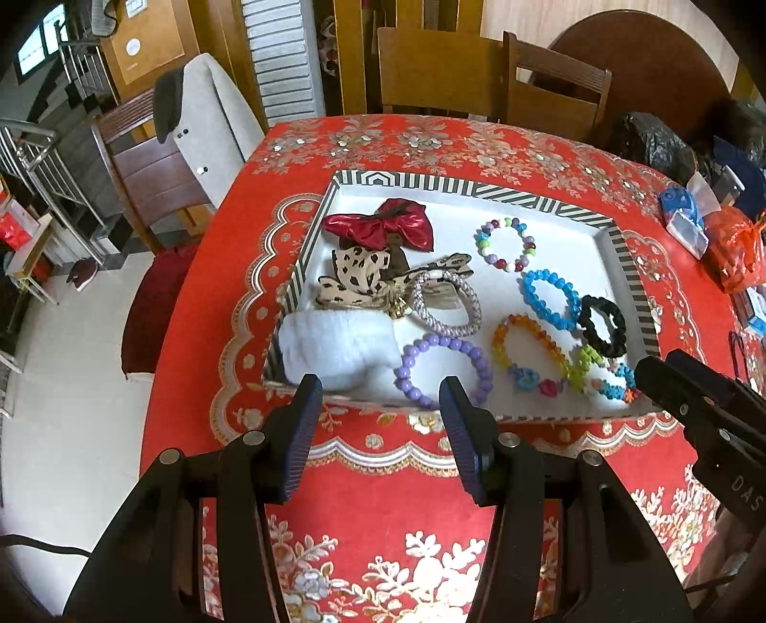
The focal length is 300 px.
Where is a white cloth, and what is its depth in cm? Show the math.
Pixel: (333, 344)
Edges: (280, 350), (399, 350)
Span in the image = 399 - 280 = 119 px
Physical span ≈ 8.0 cm
Distance = focal length · physical span / span in the image = 300 · 8.0 / 119 = 20.2 cm
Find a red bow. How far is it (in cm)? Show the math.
Pixel: (402, 217)
Edges: (322, 223), (431, 225)
Span in the image = √((431 - 322)² + (225 - 223)²) = 109 px
Physical span ≈ 9.9 cm
Distance = focal length · physical span / span in the image = 300 · 9.9 / 109 = 27.2 cm
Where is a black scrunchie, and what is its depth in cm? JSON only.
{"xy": [618, 347], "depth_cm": 20.2}
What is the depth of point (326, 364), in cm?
18.1
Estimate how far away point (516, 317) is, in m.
0.229
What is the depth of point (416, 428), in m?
0.197
